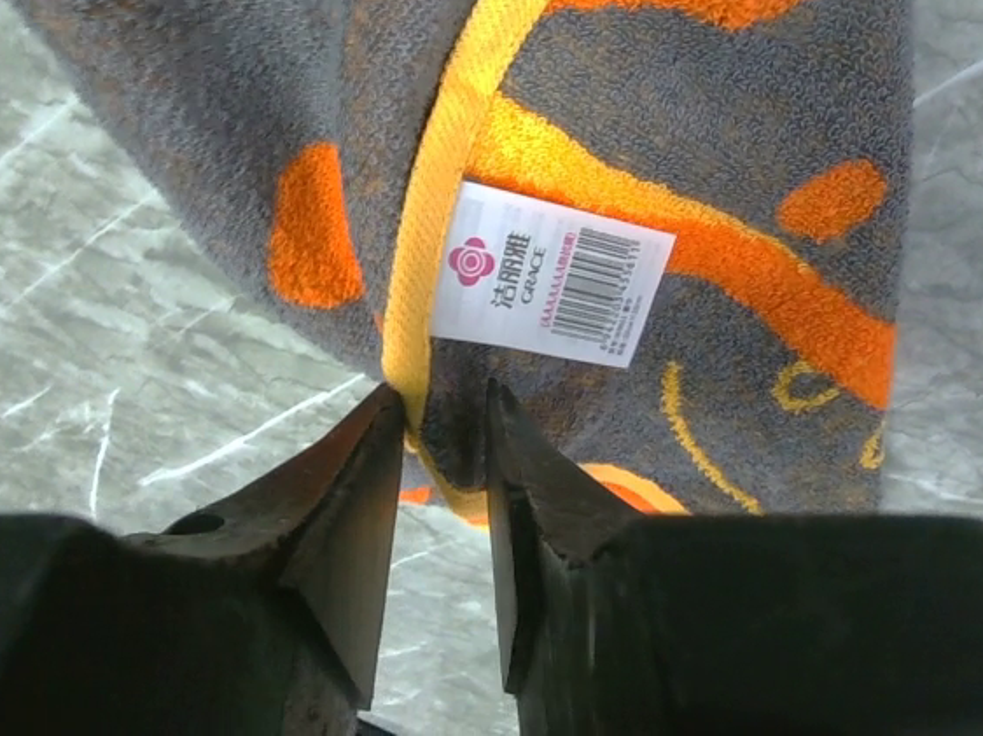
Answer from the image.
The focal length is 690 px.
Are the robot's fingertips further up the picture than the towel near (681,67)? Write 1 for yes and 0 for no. 0.
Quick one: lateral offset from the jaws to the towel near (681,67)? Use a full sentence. To be in line with the towel, the fingertips should slide 44 mm to the right.
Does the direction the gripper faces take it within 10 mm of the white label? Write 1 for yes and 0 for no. 0
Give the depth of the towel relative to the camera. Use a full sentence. The range from the camera to the towel is 126 mm.
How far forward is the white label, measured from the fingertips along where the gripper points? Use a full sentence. The axial distance from the jaws to the white label is 18 mm.
